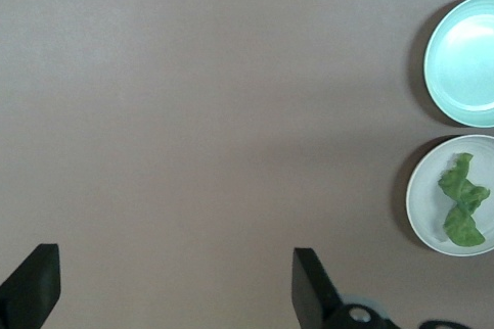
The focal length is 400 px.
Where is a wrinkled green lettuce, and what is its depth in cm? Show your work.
Position in the image: (460, 228)
Opposite edges: (459, 155), (471, 245)
Apparent span = √((471 − 459)² + (245 − 155)²) = 91 px
True span ≈ 13.9 cm
Depth = focal length × true span / apparent span = 400 × 13.9 / 91 = 61.1 cm
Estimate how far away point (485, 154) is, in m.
0.62
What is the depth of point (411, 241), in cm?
64.9
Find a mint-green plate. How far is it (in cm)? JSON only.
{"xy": [475, 61], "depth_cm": 59.5}
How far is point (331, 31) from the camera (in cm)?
59.6
